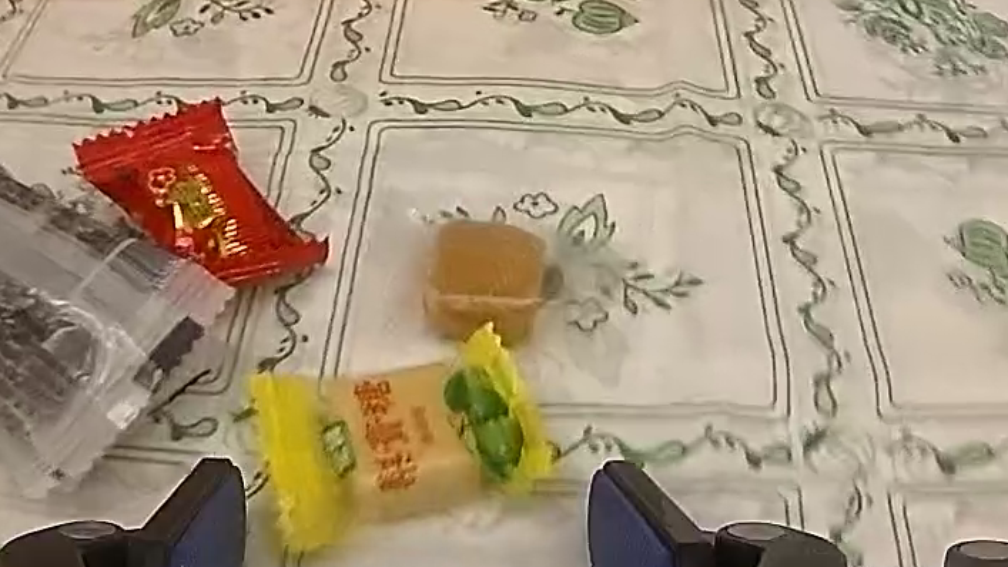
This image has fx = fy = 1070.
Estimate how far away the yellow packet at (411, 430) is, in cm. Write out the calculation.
Physical size ≈ 4.5 cm
Edge pixels: (265, 467), (532, 400)
Size in the image = √((532 − 265)² + (467 − 400)²) = 275 px
Distance from the camera = focal length × physical size / size in the image = 1070 × 4.5 / 275 = 17.5 cm
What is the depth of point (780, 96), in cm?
23.6
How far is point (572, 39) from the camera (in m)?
0.253
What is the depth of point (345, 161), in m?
0.228
